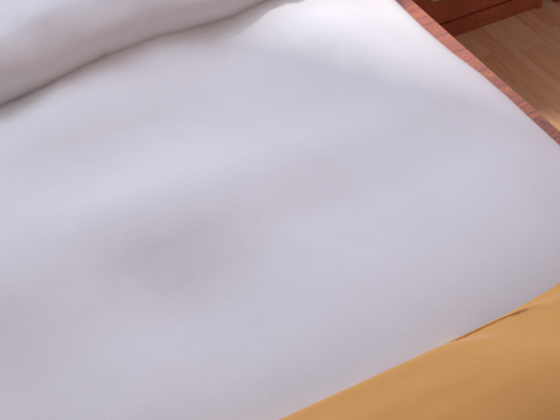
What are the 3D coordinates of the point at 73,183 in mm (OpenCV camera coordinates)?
(-261, -33, 1470)

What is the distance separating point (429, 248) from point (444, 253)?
18 mm

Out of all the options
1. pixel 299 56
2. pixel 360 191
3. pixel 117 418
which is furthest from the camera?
pixel 299 56

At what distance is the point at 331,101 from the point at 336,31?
0.13 m

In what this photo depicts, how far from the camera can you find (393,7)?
1.75 m

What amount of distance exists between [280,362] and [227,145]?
1.21ft

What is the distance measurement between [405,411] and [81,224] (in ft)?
1.48

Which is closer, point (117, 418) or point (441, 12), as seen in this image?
point (117, 418)

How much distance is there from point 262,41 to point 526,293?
0.55 m

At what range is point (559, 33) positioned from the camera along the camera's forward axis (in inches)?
86.9

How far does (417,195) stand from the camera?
1468 mm

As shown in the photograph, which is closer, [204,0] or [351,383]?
[351,383]

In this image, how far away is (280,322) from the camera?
1.30 meters

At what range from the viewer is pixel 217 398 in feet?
4.07

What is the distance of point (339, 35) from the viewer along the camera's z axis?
1658mm

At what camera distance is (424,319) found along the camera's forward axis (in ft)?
4.29

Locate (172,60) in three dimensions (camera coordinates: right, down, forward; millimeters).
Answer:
(-151, -211, 1639)

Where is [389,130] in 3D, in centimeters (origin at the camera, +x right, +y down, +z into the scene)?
(14, -10, 155)

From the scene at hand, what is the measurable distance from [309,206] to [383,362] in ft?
0.87

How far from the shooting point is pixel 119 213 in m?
1.40

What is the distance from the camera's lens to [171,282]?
4.46 ft

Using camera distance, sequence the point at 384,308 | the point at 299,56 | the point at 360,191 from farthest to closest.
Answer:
the point at 299,56 → the point at 360,191 → the point at 384,308

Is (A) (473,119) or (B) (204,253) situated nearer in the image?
(B) (204,253)
